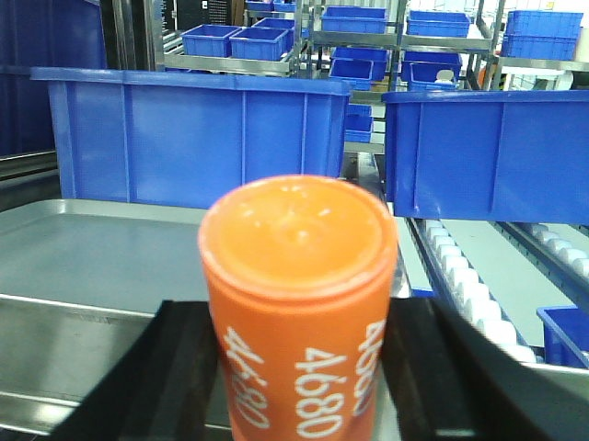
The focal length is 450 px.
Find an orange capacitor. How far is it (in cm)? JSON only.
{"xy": [297, 248], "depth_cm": 9.1}
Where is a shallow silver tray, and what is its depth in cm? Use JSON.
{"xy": [92, 248], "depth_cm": 42.7}
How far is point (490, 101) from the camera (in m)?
0.582
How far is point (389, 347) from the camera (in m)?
0.101
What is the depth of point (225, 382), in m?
0.111
